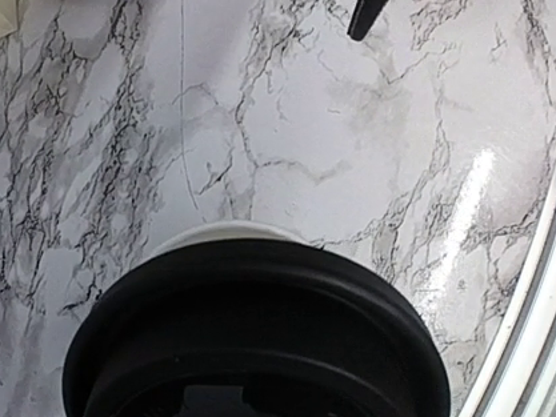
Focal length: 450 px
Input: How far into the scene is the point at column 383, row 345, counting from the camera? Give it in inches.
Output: The point at column 383, row 345 sits about 3.2 inches away.
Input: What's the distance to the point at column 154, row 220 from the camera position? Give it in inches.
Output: Approximately 10.2 inches.
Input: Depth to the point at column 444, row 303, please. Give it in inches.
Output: Depth: 10.0 inches.
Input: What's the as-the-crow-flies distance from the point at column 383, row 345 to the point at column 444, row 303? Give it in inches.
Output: I get 7.6 inches.
